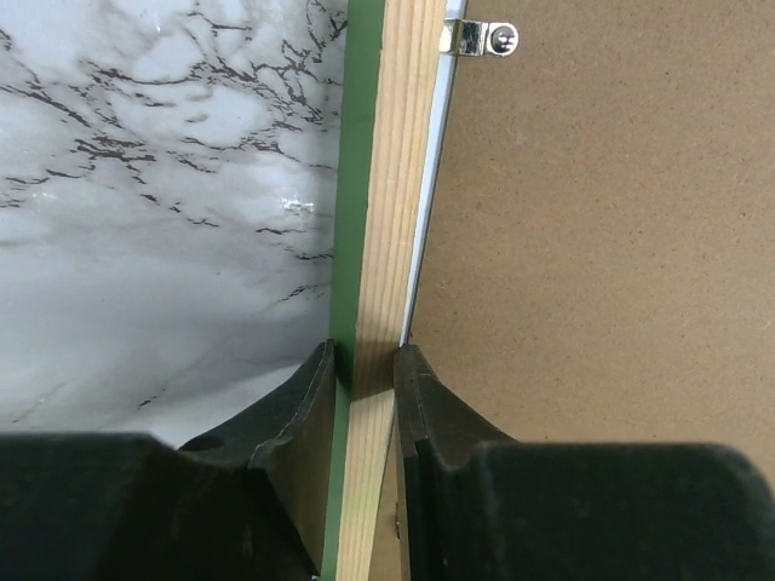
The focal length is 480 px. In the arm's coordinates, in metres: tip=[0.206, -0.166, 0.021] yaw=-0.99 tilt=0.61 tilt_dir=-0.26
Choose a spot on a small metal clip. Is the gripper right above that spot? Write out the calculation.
Small metal clip: at (464, 36)
Where the gripper would land: (370, 356)
Gap right in the image ≈ 0.032 m
Gap up in the image ≈ 0.088 m
Image right, in the arm's axes = (cos(yaw), sin(yaw)) = (cos(-0.99), sin(-0.99)) = (0.549, -0.836)
Image up, in the arm's axes = (-sin(yaw), cos(yaw)) = (0.836, 0.549)
Move = gap right × image right + gap up × image up = 0.032 × (0.549, -0.836) + 0.088 × (0.836, 0.549) = (0.091, 0.022) m
New position = tip + move = (0.206, -0.166) + (0.091, 0.022) = (0.297, -0.144) m
Distance to move = √(0.091² + 0.022²) = 0.094 m
Lined up (within 0.02 m)? 0.094 ≥ 0.02, so no
